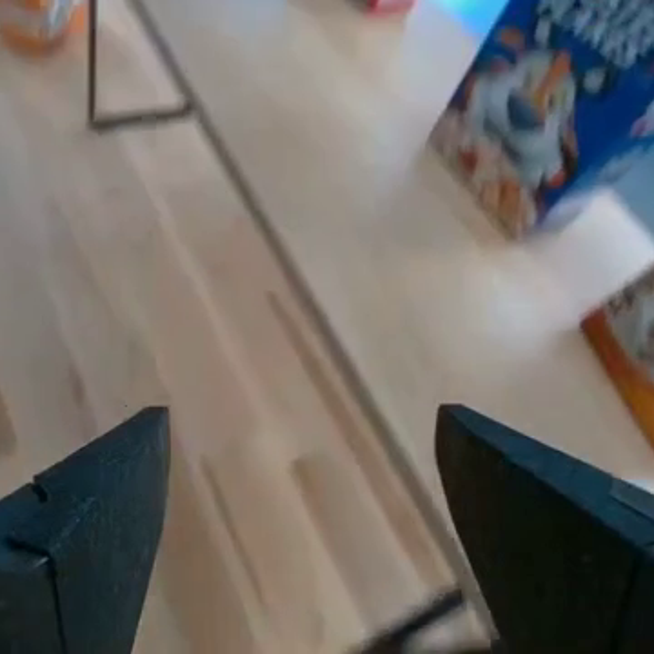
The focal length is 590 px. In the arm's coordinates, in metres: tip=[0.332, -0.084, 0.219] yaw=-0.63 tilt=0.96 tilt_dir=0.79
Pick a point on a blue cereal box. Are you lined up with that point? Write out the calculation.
Blue cereal box: at (593, 73)
Spot straight below the gripper: (178, 609)
Error right in the image ≈ 0.118 m
Error up in the image ≈ 0.154 m
Image right, in the arm's axes = (cos(yaw), sin(yaw)) = (cos(-0.63), sin(-0.63)) = (0.808, -0.589)
Image up, in the arm's axes = (-sin(yaw), cos(yaw)) = (0.589, 0.808)
Move = error right · image right + error up · image up = 0.118 · (0.808, -0.589) + 0.154 · (0.589, 0.808) = (0.186, 0.055) m
Goal = tip + move = (0.332, -0.084) + (0.186, 0.055) = (0.518, -0.029) m
Distance to move = √(0.186² + 0.055²) = 0.194 m
Lined up (within 0.02 m)? 0.194 ≥ 0.02, so no
